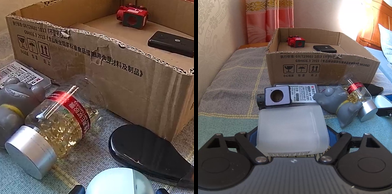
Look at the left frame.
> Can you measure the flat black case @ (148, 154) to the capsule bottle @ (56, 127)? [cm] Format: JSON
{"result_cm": 7.6}
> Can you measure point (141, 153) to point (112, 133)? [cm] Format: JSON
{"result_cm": 3.1}
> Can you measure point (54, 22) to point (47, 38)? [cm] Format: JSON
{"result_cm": 12.3}
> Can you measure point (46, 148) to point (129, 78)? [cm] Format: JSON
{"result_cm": 8.4}
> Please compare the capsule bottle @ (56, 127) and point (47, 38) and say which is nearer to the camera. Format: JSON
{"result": "capsule bottle @ (56, 127)"}
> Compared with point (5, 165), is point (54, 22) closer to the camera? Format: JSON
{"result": false}
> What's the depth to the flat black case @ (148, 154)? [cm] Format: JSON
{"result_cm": 16.9}
